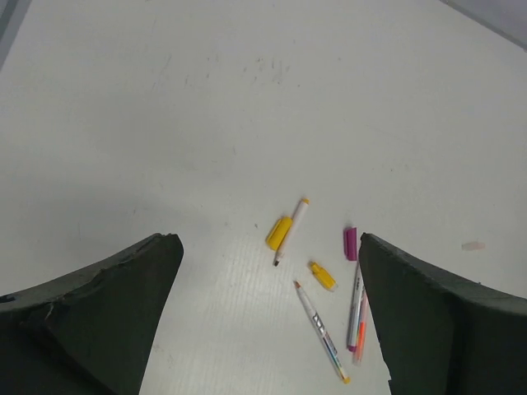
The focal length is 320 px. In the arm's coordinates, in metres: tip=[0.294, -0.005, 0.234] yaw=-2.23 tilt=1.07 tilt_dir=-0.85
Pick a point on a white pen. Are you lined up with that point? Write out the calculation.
White pen: pixel (305, 203)
Where the gripper would land if lowered vertically: (200, 247)
Error right in the picture ~ 0.122 m
Error up in the picture ~ 0.054 m
Picture right, in the arm's axes = (cos(yaw), sin(yaw)) = (cos(-2.23), sin(-2.23)) = (-0.612, -0.790)
Picture up, in the arm's axes = (-sin(yaw), cos(yaw)) = (0.790, -0.612)
Move = error right * picture right + error up * picture up = 0.122 * (-0.612, -0.790) + 0.054 * (0.790, -0.612) = (-0.032, -0.129) m
Goal = tip + move = (0.294, -0.005) + (-0.032, -0.129) = (0.262, -0.134) m
Length of the move = sqrt((-0.032)**2 + (-0.129)**2) = 0.133 m
Lined up (within 0.02 m)? 0.133 >= 0.02, so no
